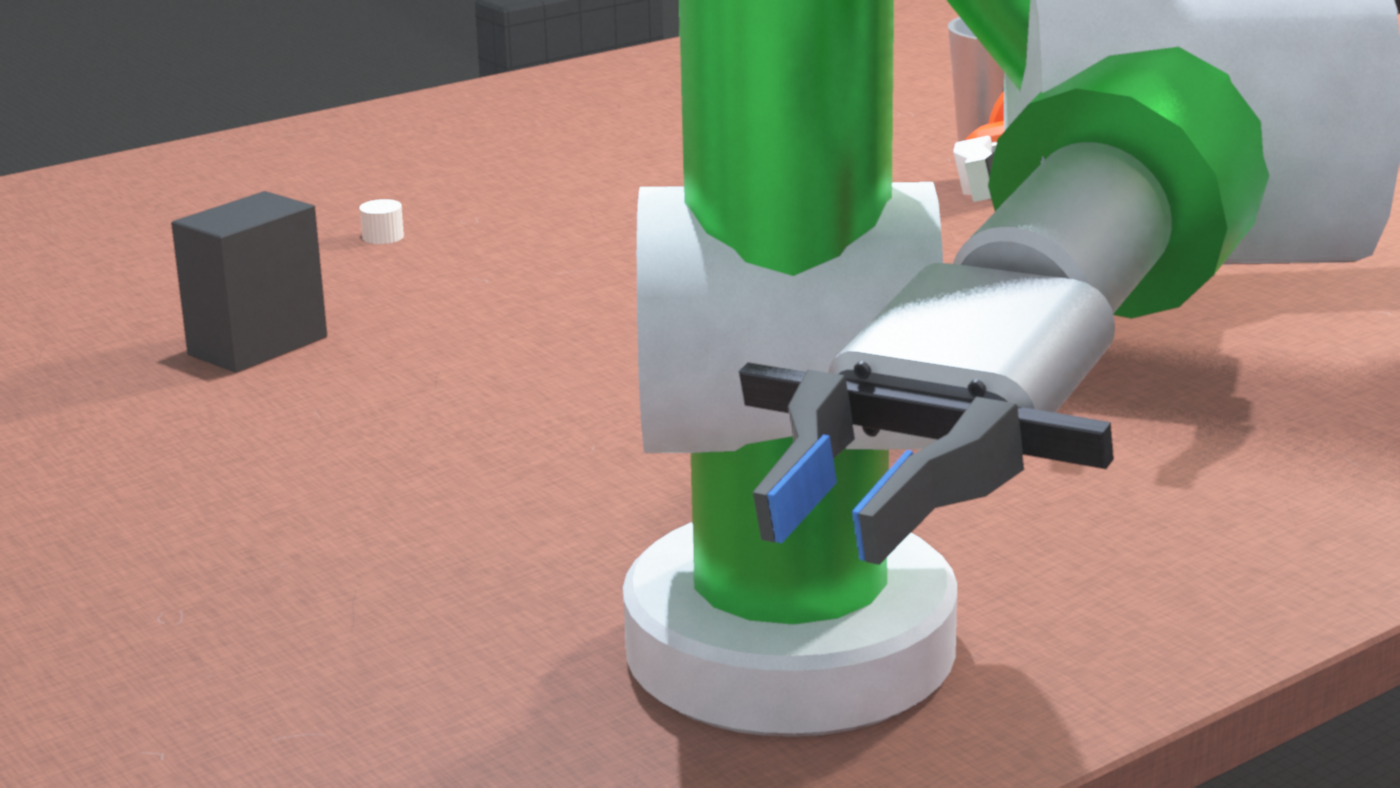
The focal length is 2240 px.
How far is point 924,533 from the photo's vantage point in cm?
99.5

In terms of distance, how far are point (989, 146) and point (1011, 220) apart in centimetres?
45.4

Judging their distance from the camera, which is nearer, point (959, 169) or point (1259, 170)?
point (1259, 170)

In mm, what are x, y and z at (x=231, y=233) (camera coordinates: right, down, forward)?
(-241, -83, 1154)

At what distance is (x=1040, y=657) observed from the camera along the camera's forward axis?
0.894 meters

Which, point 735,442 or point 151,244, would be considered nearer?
point 735,442

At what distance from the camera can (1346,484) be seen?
103.0cm

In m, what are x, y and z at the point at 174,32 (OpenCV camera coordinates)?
(-1.032, -0.710, 4.406)

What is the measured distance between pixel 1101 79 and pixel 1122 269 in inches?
2.53

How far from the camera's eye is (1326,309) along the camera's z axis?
1229 mm

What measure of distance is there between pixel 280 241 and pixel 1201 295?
506 millimetres

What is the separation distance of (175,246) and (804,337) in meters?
0.497

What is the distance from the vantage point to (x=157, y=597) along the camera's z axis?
95.6 centimetres

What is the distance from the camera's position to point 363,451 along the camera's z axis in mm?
1087

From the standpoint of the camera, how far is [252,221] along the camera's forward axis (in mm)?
1169

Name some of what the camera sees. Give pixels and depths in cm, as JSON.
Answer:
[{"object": "box", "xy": [250, 280], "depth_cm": 117.1}]

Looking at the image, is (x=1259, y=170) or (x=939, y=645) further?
(x=939, y=645)

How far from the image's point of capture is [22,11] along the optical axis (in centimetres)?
459.3
